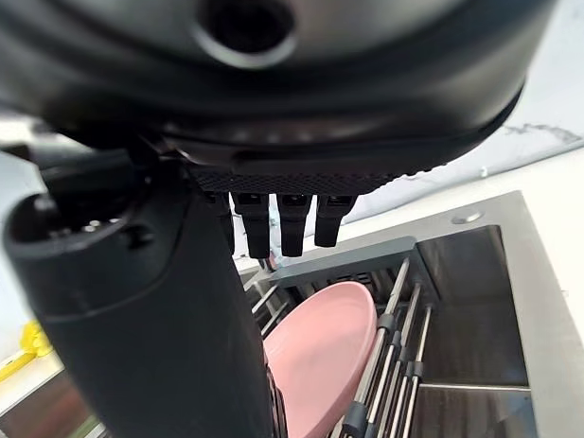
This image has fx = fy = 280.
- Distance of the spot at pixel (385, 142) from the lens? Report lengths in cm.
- It's about 6.3 centimetres away.
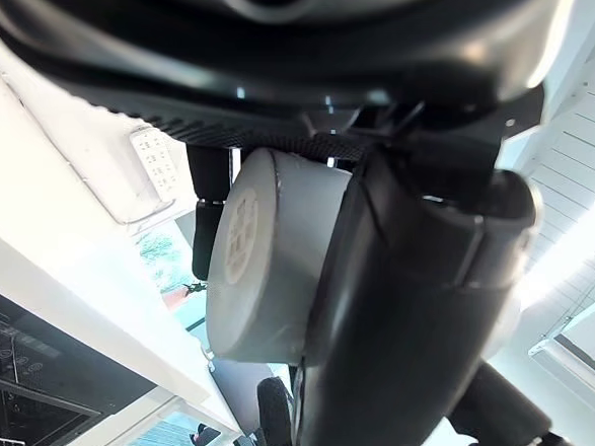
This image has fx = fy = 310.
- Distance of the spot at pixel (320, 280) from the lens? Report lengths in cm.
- It's about 7.6 centimetres away.
